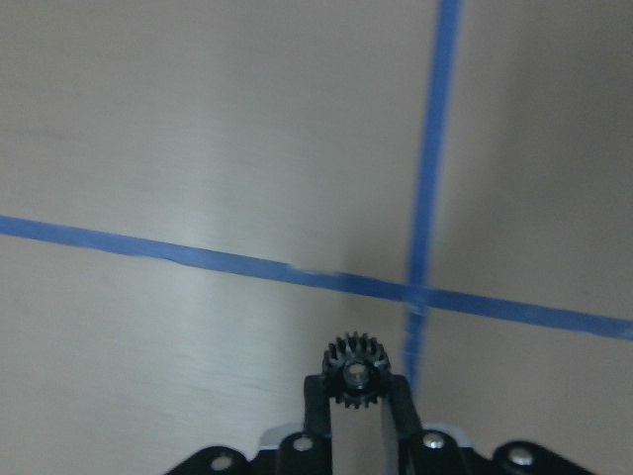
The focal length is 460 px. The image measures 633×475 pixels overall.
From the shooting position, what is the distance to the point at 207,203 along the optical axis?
0.240 m

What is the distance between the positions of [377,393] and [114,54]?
20.6 cm

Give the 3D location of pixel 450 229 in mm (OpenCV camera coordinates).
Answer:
(65, -4, 231)

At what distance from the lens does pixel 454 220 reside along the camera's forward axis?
230mm

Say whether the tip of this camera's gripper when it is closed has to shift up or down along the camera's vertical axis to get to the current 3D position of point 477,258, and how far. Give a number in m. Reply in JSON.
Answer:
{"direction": "up", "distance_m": 0.047}

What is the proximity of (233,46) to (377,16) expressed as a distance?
0.232 ft

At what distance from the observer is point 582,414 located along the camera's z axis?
242 mm

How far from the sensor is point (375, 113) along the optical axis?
0.737ft

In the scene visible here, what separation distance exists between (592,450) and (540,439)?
2.8 cm

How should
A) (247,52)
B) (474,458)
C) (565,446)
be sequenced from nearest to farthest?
(474,458) < (247,52) < (565,446)

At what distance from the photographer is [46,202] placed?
9.78 inches

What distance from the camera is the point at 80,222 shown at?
24.9cm

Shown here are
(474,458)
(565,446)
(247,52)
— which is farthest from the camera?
(565,446)

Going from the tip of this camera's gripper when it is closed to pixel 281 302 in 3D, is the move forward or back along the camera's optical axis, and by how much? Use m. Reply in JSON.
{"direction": "forward", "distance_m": 0.086}

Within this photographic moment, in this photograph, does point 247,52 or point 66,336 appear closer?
point 247,52

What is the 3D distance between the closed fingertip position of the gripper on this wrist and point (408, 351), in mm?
91

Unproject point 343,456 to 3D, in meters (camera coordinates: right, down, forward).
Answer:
(0.013, 0.125, 0.259)

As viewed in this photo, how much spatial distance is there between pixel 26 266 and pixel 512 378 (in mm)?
274

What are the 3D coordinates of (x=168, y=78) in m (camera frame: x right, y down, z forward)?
(-0.077, -0.080, 0.231)

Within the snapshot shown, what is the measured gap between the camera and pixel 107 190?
244mm

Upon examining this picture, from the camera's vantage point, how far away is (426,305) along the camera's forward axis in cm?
23.9

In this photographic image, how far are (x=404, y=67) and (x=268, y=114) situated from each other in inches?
2.75

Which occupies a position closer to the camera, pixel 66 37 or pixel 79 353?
pixel 66 37

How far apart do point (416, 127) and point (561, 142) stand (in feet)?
0.227

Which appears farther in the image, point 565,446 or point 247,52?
point 565,446

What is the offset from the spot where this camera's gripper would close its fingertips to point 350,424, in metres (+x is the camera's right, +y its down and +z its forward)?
(0.005, 0.046, 0.095)

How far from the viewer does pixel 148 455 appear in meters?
0.271
